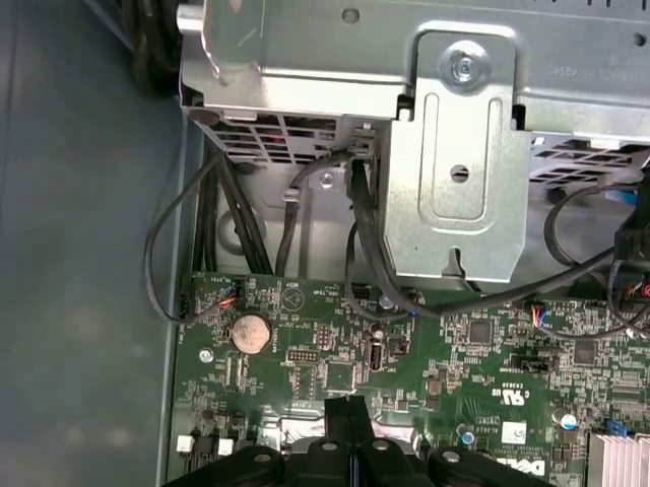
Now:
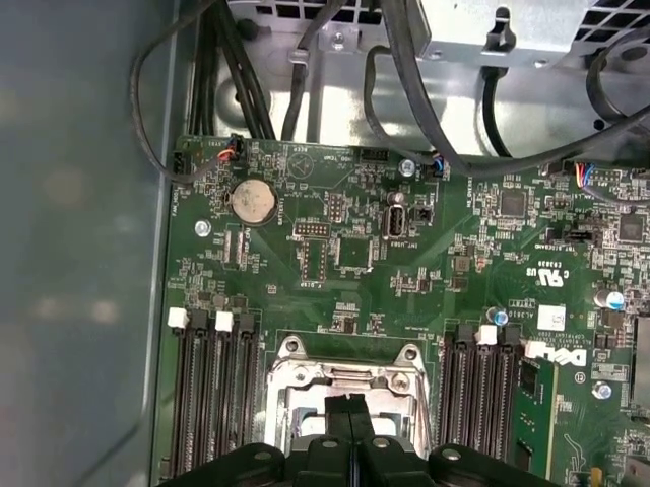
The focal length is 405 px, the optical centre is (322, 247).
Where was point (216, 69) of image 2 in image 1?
[217, 203]
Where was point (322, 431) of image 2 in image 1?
out of view
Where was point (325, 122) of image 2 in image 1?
[314, 251]
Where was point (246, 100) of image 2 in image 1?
[243, 234]
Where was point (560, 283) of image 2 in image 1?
[521, 402]
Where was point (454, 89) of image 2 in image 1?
hidden
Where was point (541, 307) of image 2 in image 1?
[505, 424]
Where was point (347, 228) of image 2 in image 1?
[334, 355]
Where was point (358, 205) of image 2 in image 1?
[343, 334]
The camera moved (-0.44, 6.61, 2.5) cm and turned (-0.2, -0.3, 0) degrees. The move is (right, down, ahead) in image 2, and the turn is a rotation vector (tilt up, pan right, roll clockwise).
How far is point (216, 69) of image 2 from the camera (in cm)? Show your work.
Same point in image 1: (217, 203)
Lens distortion: small
Without the rotation = (217, 203) rotated by (0.2, 0.3, 0) degrees = (219, 202)
Shift in y = 202 − 69 = 133 px
Pixels from centre = 202 − 247 = -45 px
Depth = (focal length × move down − pixels from centre × move ahead) / shift = (405 × 6.61 − (-45) × 2.5) / 133 = (2677.05 − (-112.5)) / 133 = 2789.55 / 133 = 21.0 cm
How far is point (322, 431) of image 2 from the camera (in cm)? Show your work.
Same point in image 1: out of view, so can't triangulate
Depth ≈ 17.9 cm
